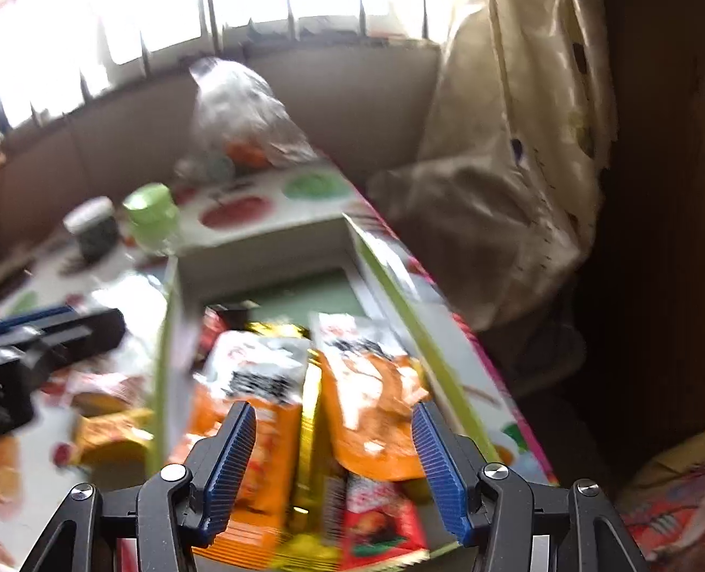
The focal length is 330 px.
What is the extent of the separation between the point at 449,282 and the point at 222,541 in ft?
1.732

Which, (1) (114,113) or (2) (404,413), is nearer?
(2) (404,413)

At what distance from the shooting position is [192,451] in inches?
3.04

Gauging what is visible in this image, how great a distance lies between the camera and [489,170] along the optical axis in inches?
19.74

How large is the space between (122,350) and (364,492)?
21.3cm

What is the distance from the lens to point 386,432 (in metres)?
0.128

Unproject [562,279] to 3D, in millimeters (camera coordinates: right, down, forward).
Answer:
(337, -20, 453)

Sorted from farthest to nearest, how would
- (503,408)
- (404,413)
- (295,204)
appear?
(295,204) > (503,408) > (404,413)

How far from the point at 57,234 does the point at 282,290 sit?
53.0 centimetres

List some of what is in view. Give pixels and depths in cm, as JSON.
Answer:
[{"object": "orange packets", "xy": [370, 406], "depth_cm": 13.8}]

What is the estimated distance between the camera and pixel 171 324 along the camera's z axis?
196 millimetres

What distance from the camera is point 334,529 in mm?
103

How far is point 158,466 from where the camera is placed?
0.385 feet

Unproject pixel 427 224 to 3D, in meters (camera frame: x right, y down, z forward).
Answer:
(0.132, -0.109, 0.565)

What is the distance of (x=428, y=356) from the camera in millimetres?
165

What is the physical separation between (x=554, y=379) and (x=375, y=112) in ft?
2.112

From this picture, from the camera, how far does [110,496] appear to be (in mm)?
56

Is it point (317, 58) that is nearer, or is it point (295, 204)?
point (295, 204)
